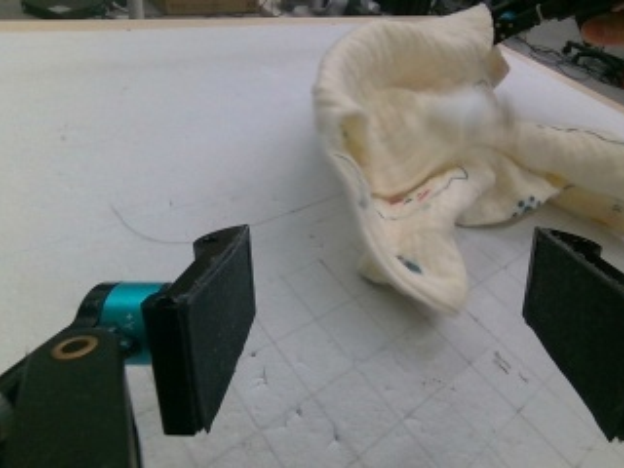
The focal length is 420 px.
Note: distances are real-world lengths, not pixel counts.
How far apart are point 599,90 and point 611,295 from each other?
321.5 cm

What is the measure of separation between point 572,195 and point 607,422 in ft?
0.68

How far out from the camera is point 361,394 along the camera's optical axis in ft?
0.47

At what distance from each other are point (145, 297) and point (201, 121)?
0.20m

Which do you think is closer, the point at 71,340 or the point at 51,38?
the point at 71,340

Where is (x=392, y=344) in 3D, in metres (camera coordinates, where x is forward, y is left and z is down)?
(0.161, -0.031, 0.042)

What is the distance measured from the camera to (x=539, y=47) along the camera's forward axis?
9.705 feet

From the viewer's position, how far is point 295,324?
161 millimetres

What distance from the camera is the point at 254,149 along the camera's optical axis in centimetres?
24.3

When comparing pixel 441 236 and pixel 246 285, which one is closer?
pixel 246 285

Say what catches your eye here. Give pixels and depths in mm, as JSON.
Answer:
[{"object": "cloth", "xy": [443, 155], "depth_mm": 218}]

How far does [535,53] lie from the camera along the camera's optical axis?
284.9 cm

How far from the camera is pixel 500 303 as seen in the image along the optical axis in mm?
185

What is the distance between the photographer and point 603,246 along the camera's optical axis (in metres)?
0.23

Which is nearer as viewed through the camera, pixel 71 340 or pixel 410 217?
pixel 71 340

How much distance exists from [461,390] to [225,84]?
243 millimetres

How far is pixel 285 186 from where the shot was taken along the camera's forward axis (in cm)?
22.3

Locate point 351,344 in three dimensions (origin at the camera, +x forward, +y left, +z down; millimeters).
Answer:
(158, -15, 41)
